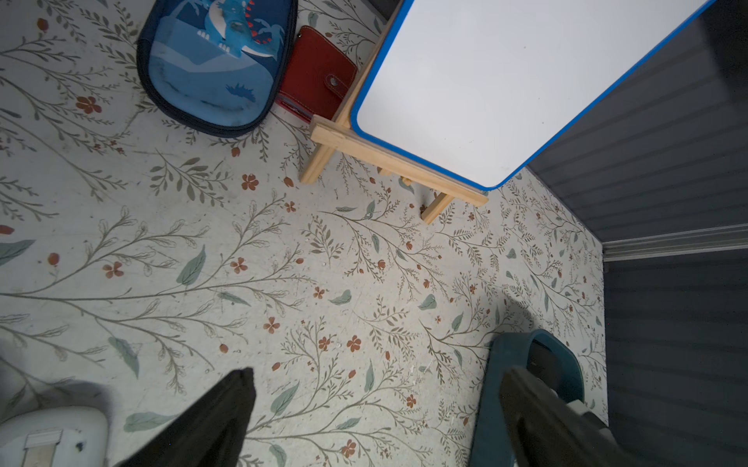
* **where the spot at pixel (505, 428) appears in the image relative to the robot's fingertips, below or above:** Below
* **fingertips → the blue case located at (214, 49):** 29.1 centimeters
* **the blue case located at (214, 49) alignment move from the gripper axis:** Left 14.5 centimeters, then up 12.0 centimeters
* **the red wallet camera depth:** 31.4 centimeters
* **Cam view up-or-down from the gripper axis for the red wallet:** Up
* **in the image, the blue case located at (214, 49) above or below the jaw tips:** Above
